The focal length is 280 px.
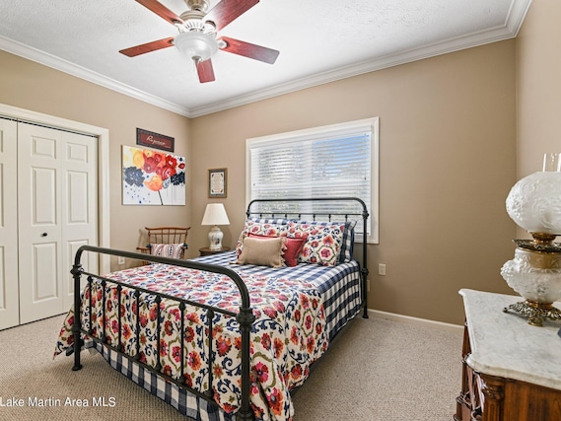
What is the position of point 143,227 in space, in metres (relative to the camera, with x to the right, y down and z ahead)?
(-1.84, 0.22, 3.75)

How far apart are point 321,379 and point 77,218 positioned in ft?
9.91

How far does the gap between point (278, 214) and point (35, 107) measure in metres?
2.78

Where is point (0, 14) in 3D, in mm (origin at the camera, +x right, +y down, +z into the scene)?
(-2220, -1554, 2199)

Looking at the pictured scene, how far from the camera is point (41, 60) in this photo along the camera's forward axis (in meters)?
2.78

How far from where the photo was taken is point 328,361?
2.17 meters

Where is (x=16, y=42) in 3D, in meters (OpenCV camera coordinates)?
(-2.44, -1.55, 2.57)

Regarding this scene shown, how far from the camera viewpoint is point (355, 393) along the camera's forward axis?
5.91 feet

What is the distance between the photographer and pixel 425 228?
9.07ft

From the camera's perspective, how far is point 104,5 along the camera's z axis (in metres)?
2.11

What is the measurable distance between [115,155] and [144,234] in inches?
42.0

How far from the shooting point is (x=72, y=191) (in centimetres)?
309

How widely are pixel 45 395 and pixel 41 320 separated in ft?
5.03

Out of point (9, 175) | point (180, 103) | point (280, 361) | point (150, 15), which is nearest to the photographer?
point (280, 361)

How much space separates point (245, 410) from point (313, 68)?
3.13 m

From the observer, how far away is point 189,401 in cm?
141

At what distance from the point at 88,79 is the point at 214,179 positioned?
1.87 metres

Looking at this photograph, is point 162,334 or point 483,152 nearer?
point 162,334

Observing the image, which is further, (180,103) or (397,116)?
(180,103)

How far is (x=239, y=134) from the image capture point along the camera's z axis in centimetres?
395

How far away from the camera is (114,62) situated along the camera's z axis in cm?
295

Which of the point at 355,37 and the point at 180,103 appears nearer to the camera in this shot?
the point at 355,37

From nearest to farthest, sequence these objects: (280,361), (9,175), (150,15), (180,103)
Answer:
1. (280,361)
2. (150,15)
3. (9,175)
4. (180,103)
